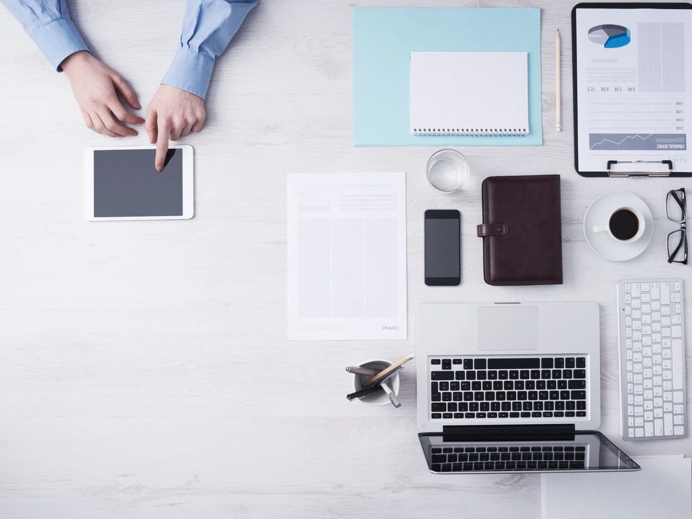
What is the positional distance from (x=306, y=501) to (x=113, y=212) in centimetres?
75

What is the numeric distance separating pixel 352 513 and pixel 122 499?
0.50m

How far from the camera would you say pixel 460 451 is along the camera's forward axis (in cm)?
84

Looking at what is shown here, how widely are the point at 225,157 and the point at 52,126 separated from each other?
389mm

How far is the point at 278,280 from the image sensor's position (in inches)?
36.8

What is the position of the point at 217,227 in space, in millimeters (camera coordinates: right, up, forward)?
(-281, 70, 939)

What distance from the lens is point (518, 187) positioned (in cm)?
89

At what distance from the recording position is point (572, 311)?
91 centimetres

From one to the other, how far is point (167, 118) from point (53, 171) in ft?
0.97

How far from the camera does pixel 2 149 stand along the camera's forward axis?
0.95 meters

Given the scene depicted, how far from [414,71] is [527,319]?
58cm

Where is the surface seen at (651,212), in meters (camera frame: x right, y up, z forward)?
(0.67, 0.10, 0.93)

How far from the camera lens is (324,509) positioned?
0.93m

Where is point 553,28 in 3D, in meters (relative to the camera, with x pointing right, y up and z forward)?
(0.46, 0.51, 0.93)

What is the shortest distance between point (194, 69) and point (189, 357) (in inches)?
24.2

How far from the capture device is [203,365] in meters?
0.94

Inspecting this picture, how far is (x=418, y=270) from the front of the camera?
929 millimetres

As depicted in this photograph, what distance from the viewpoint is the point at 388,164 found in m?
0.93
